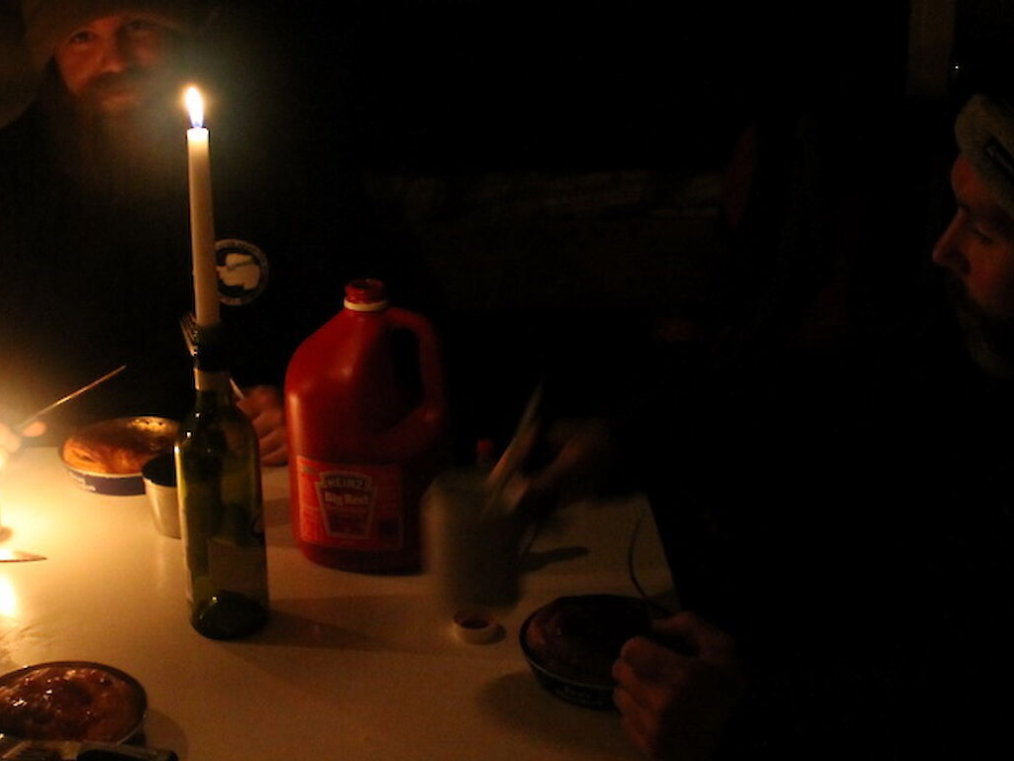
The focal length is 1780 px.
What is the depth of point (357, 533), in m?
1.784
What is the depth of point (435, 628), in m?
1.694
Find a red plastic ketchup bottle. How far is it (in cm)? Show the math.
Position in the image: (363, 436)
Edge pixels: (355, 570), (370, 280)
Size in the image = √((370 - 355)² + (570 - 280)²) = 290 px
True size ≈ 28.3 cm
Distance from the camera = focal length × true size / size in the image = 1780 × 28.3 / 290 = 173.7 cm
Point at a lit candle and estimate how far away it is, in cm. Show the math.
Position in the image: (201, 212)
Edge pixels: (194, 86), (207, 324)
Size in the image = √((207 - 194)² + (324 - 86)²) = 238 px
True size ≈ 21.2 cm
Distance from the camera = focal length × true size / size in the image = 1780 × 21.2 / 238 = 158.6 cm
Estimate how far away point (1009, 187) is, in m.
1.880
